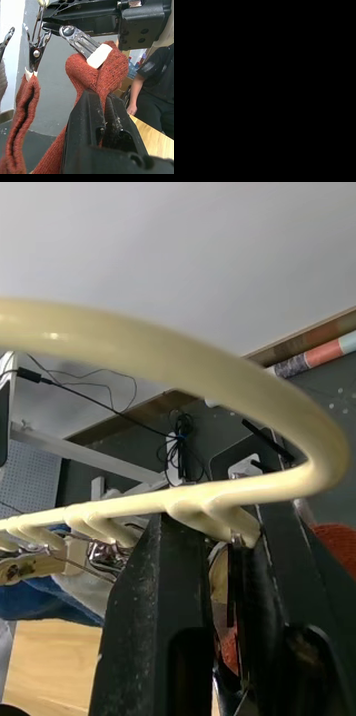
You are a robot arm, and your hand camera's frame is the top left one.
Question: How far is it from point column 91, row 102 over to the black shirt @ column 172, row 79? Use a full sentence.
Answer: From point column 91, row 102 to the black shirt @ column 172, row 79 it is 1.011 m.

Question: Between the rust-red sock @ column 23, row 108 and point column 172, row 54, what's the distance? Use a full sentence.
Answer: A string stretched from the rust-red sock @ column 23, row 108 to point column 172, row 54 would measure 1.024 m.

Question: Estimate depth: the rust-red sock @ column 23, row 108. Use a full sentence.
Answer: The camera depth at the rust-red sock @ column 23, row 108 is 0.135 m.

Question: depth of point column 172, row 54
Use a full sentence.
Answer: The camera depth at point column 172, row 54 is 0.925 m.

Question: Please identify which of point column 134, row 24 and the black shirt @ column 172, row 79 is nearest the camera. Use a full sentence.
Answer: Point column 134, row 24 and the black shirt @ column 172, row 79 differ in depth, and the closer of them is point column 134, row 24.

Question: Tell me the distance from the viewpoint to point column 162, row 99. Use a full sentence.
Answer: Point column 162, row 99 lies at roughly 0.939 m from the camera.

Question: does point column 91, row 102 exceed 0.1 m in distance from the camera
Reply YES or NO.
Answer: NO

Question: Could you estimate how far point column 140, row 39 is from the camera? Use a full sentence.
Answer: In camera coordinates, point column 140, row 39 has a depth of 0.124 m.

